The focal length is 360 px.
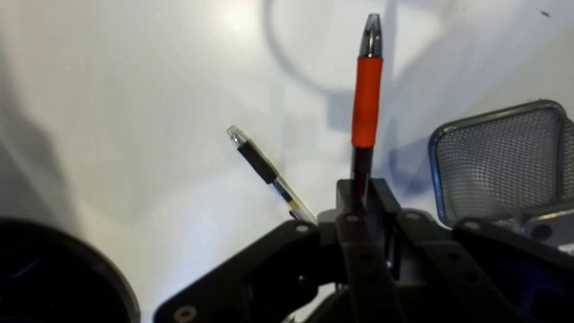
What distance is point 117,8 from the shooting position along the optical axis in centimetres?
25.3

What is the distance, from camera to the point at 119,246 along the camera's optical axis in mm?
342

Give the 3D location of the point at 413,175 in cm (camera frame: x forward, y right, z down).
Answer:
(28.9, 10.3, 1.2)

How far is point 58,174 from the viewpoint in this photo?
314mm

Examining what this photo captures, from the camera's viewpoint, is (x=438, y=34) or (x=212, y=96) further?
(x=212, y=96)

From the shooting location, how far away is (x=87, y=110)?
287 millimetres

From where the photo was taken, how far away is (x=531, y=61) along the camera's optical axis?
244mm

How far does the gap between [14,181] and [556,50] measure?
0.442 m

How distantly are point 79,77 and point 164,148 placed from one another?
0.263 feet

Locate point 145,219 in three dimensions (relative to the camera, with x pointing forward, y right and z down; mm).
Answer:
(327, -129, 53)

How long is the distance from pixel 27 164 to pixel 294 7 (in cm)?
26.1

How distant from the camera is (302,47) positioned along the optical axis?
9.96 inches

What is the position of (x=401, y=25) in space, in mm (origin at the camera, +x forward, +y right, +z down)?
(242, 78, -92)

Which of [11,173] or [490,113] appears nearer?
[490,113]

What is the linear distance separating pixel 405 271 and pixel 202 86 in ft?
0.676

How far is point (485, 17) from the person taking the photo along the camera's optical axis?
0.771 ft

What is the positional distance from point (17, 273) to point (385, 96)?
346 mm

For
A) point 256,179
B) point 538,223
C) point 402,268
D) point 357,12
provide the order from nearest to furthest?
point 402,268 → point 538,223 → point 357,12 → point 256,179

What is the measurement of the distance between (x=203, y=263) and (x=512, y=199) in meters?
0.275

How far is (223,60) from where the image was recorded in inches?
10.30

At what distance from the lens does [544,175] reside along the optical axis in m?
0.266

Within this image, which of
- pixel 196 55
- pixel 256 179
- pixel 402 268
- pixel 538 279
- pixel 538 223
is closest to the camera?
pixel 538 279

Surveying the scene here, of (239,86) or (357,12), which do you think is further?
(239,86)
